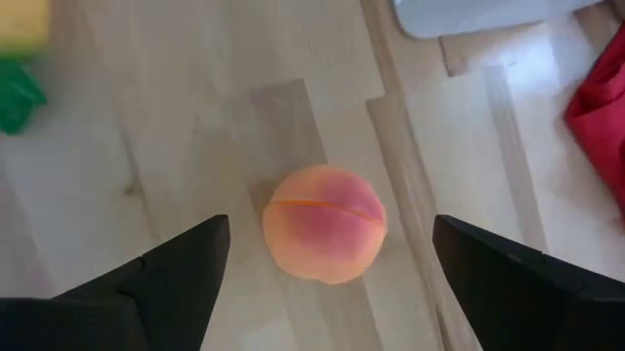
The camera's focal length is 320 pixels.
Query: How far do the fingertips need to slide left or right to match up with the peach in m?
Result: left: 0.005 m
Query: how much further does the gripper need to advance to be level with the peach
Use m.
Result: 0.014 m
